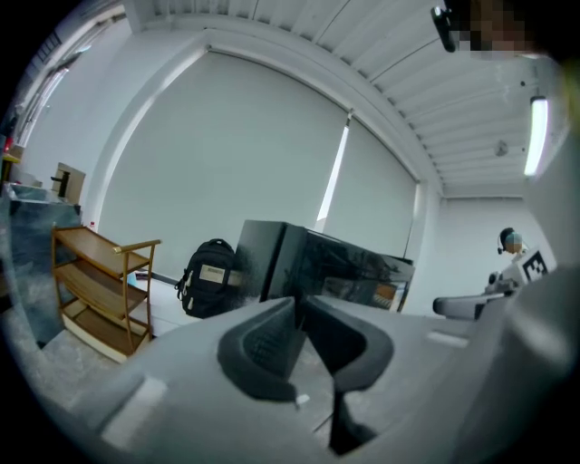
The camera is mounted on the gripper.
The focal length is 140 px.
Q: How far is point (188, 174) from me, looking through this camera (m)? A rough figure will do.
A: 0.81
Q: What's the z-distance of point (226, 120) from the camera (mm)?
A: 867
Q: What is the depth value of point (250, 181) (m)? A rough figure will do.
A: 1.00
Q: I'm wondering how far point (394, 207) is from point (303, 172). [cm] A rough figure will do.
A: 157
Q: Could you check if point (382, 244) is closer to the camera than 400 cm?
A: Yes
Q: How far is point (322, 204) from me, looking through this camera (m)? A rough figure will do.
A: 1.26
